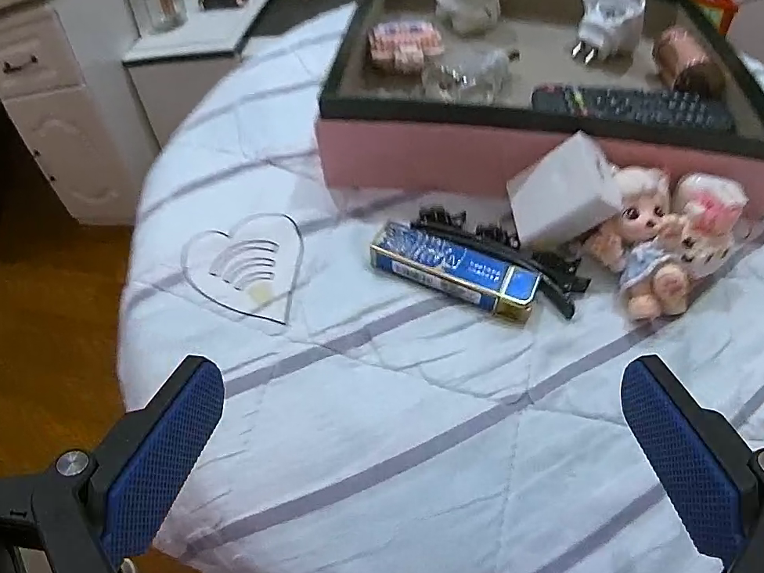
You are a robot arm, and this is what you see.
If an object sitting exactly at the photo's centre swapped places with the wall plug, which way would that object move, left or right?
right

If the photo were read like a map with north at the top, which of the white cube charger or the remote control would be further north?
the remote control

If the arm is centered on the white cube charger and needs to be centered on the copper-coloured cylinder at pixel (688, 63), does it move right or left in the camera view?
right

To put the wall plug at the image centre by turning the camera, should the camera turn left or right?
right

